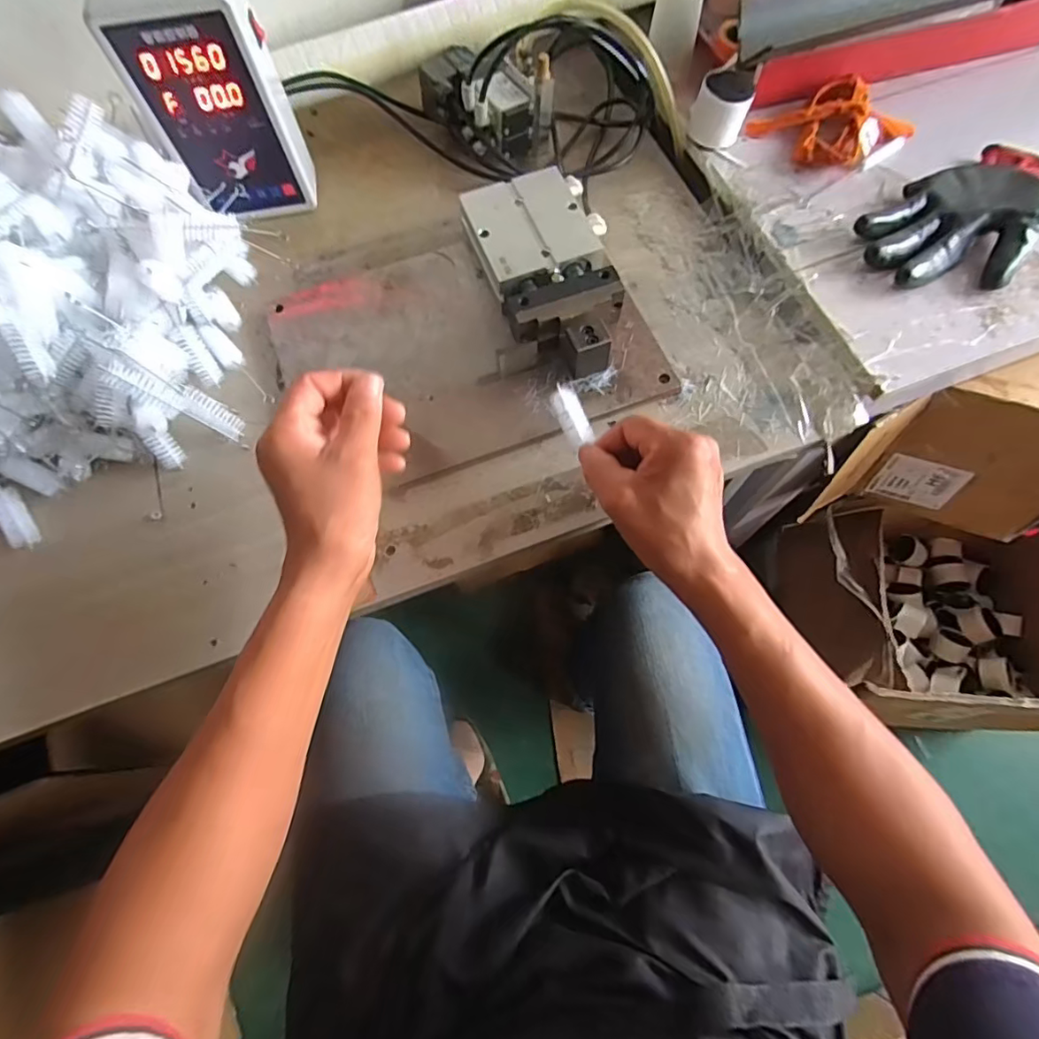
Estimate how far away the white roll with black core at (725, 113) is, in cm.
52.5
